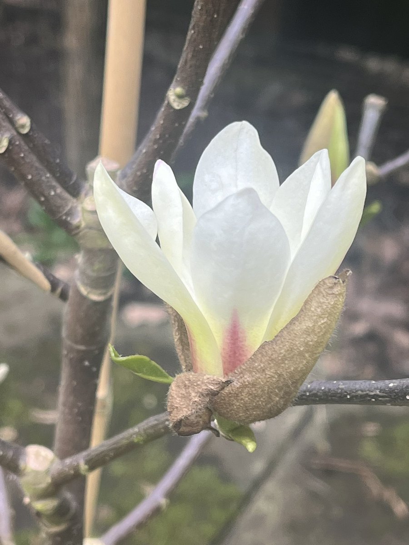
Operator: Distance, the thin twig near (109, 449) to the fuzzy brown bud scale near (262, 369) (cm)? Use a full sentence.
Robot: The thin twig near (109, 449) and the fuzzy brown bud scale near (262, 369) are 5.9 centimeters apart.
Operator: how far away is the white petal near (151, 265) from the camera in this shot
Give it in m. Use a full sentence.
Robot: The white petal near (151, 265) is at a depth of 0.191 meters.
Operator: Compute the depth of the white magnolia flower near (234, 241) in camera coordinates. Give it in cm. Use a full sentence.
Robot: The distance from the camera to the white magnolia flower near (234, 241) is 18.1 centimeters.
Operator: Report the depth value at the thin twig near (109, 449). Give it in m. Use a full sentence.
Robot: In this image, the depth of the thin twig near (109, 449) is roughly 0.217 meters.
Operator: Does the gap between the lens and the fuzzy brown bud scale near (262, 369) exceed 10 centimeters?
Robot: yes
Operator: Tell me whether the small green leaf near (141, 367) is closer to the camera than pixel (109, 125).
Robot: yes
